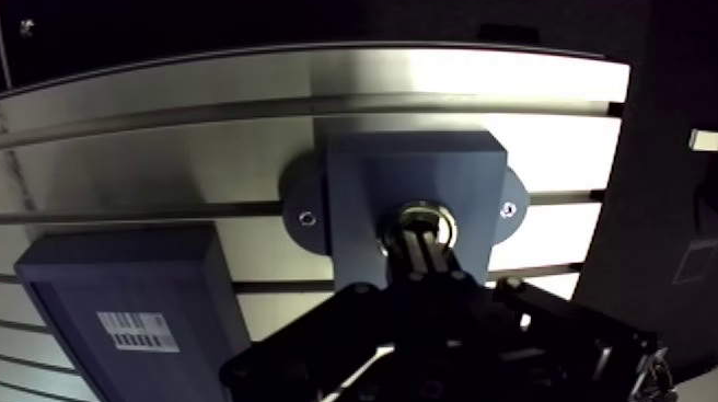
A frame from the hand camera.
The z-distance from the camera to the spot at [339, 233] is eighteen centimetres.
Measured in 3D, the distance from the spot at [174, 388] to the spot at [298, 180] is nineteen centimetres.
In camera coordinates, the spot at [298, 180] has a depth of nineteen centimetres.
